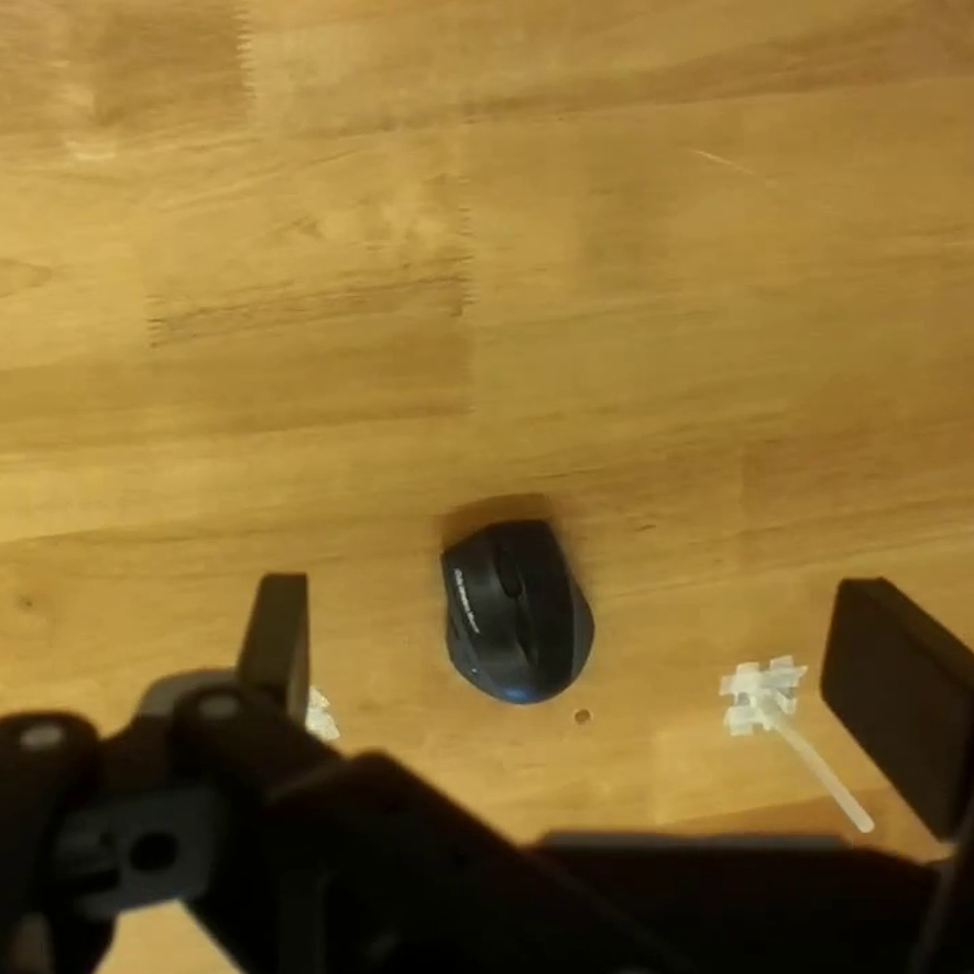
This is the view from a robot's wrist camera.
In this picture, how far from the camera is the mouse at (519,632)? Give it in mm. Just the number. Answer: 475
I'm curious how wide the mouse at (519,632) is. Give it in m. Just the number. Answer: 0.071
